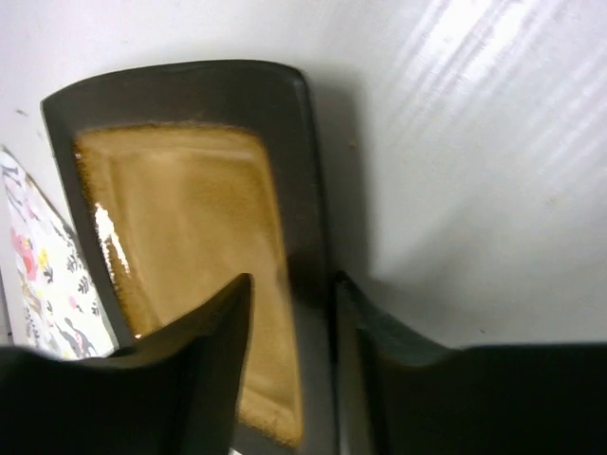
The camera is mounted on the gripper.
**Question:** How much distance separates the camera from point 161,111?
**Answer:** 0.141 m.

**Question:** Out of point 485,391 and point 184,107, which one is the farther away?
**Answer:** Point 184,107.

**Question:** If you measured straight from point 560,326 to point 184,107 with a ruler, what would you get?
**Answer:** 0.138 m.

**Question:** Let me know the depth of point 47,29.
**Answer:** 0.223 m.

